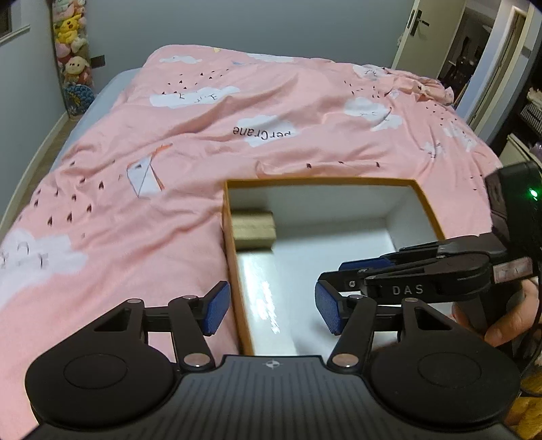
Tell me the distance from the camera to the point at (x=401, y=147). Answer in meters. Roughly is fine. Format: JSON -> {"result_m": 0.61}
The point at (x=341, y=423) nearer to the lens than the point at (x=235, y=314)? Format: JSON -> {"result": true}
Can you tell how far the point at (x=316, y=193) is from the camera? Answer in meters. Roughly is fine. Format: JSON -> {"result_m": 0.33}
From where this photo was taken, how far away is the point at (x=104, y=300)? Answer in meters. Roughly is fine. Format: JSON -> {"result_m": 0.21}
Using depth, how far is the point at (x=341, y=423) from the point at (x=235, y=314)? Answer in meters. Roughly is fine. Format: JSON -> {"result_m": 0.23}
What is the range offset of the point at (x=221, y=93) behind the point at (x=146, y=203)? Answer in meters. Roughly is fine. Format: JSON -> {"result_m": 0.21}
